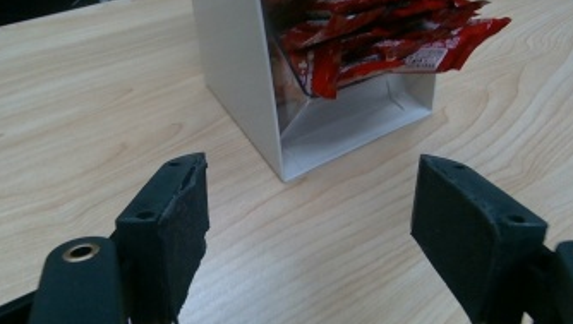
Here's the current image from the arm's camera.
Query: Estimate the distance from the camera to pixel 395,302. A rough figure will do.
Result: Looks like 194 millimetres.
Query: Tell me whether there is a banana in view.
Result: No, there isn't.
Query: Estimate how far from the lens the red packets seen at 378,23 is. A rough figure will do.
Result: Roughly 187 millimetres from the viewpoint.
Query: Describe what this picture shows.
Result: Two dark gripper fingers are open over a light wood-grain surface, facing a white box that holds shiny red packets.
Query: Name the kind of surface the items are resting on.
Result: A light wood-grain tabletop
